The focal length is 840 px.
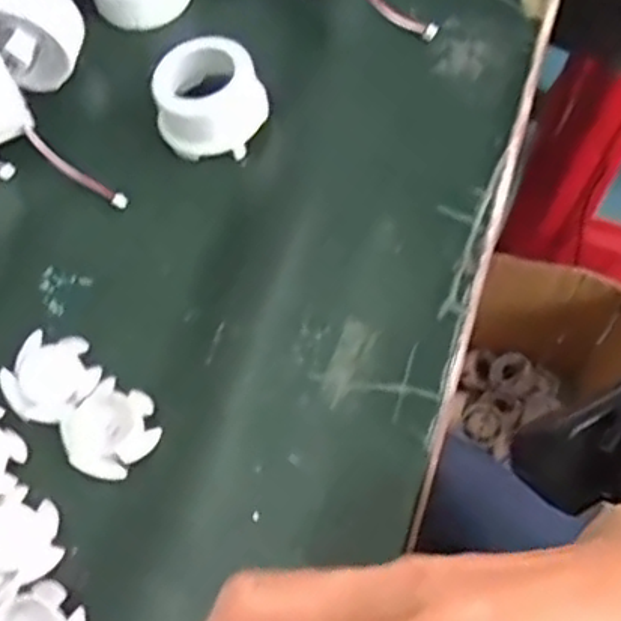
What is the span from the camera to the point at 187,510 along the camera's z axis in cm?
34.6

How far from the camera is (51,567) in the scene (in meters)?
0.337

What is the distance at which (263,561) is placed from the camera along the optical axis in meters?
0.334

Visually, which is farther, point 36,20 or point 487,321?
point 487,321

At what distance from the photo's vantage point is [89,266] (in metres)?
0.406

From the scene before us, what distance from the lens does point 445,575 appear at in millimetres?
215

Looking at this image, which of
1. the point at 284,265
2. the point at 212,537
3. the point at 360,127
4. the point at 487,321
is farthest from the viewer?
the point at 487,321

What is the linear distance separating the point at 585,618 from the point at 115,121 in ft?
1.139

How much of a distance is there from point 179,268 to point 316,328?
0.072 meters

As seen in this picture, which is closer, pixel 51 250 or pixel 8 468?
pixel 8 468

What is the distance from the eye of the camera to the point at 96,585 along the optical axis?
0.335 meters

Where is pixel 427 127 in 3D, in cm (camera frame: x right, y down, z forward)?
(5.8, -9.0, 43.3)

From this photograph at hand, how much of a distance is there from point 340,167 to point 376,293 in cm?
7.5

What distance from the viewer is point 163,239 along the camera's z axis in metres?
0.406

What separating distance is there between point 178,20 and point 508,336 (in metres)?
0.707

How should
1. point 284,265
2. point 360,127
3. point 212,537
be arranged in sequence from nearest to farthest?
point 212,537 → point 284,265 → point 360,127

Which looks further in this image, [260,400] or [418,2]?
[418,2]

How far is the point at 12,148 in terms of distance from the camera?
431 mm

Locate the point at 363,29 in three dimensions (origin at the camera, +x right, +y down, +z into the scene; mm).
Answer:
(28, -149, 471)

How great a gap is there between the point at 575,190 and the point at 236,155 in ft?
2.085

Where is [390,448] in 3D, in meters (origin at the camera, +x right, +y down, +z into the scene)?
(0.034, 0.059, 0.356)

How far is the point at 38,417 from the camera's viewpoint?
0.363 metres

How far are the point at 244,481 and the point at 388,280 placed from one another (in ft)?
0.374
